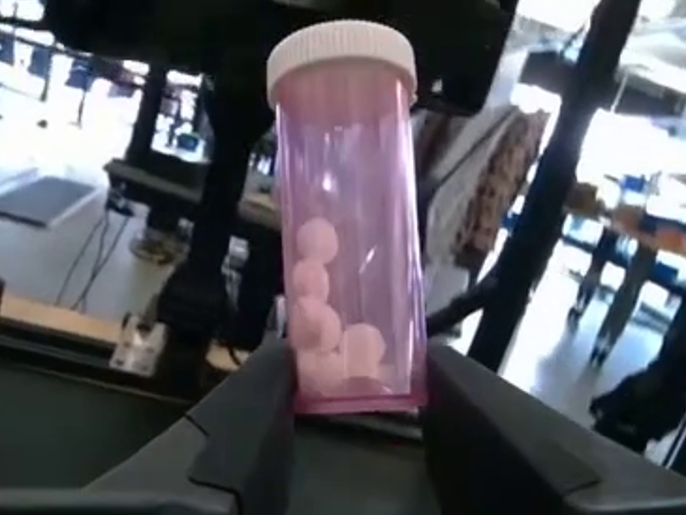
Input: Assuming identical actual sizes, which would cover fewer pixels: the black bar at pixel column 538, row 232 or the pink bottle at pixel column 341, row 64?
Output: the black bar
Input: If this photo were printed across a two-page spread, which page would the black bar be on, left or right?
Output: right
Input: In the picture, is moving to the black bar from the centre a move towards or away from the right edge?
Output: towards
